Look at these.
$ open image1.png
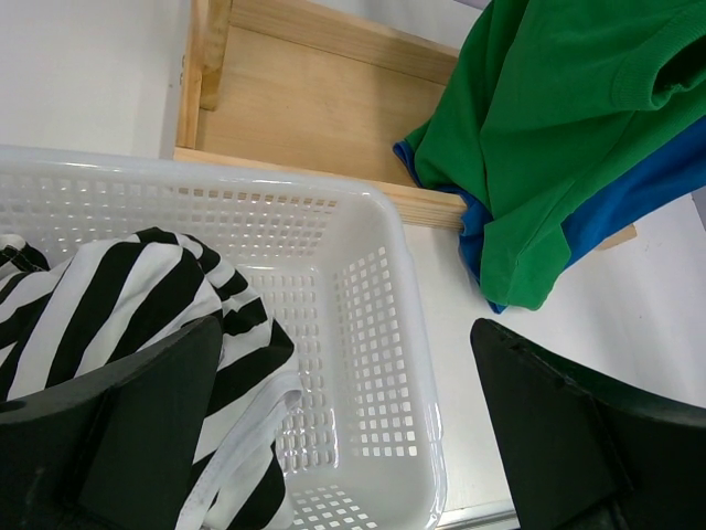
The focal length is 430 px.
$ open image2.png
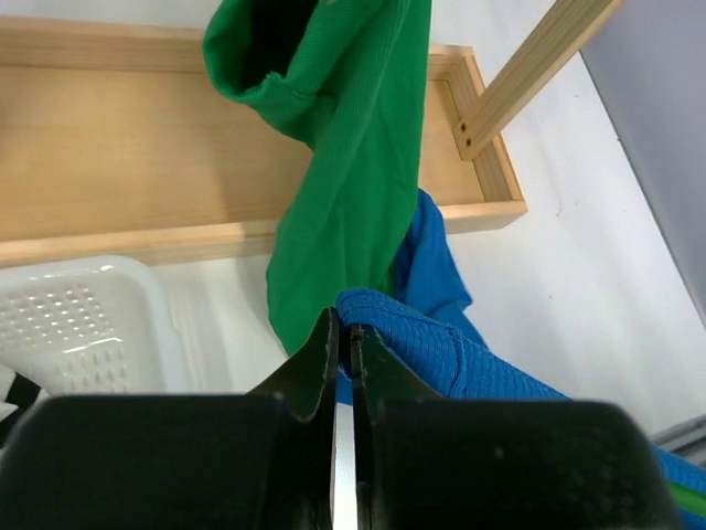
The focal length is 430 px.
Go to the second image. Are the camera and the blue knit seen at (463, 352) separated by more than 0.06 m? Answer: yes
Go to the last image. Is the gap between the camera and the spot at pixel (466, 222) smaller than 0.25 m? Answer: no
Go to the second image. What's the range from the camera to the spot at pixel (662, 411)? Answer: Roughly 0.528 m.
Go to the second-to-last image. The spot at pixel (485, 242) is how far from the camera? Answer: Roughly 0.444 m from the viewpoint.
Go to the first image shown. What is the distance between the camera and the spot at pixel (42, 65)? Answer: 0.392 m, roughly.
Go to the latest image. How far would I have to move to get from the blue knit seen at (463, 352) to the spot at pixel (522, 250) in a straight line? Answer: ~0.453 m
